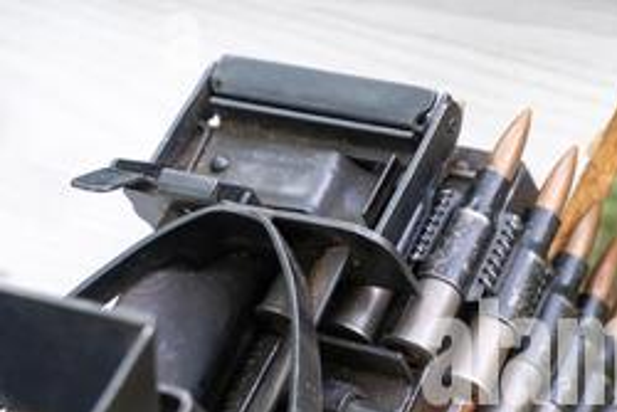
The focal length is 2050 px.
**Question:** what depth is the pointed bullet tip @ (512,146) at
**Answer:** Approximately 68.2 cm.

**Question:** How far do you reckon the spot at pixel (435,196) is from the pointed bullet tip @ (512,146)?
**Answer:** Approximately 3.4 cm.

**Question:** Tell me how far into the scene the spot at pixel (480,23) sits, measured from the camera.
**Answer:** Approximately 78.2 cm.

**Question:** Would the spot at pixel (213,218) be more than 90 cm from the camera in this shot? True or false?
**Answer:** False.

